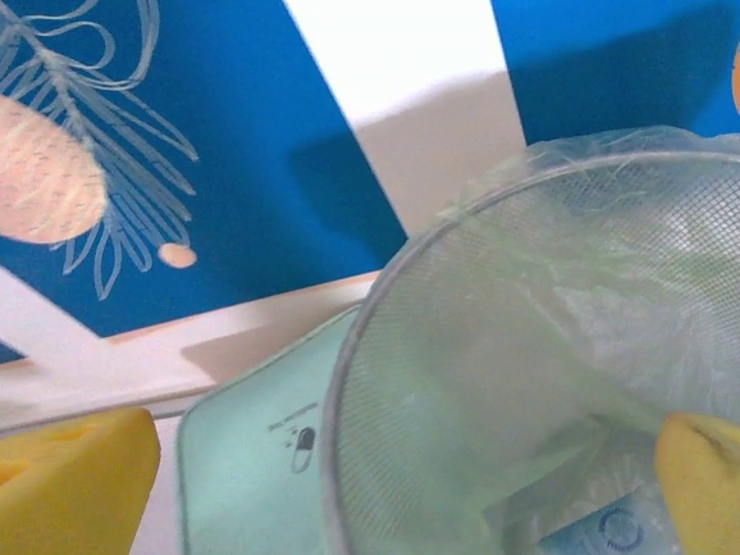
### What lateral and vertical jog brings the TCP onto the line toward the blue label @ 606,531? Answer in centimeters.
14.2 cm to the right and 25.6 cm down should do it.

### How much approach distance remains between the fingertips and the blue label @ 606,531? Answer in centimeters.
About 15.7 cm, forward only.

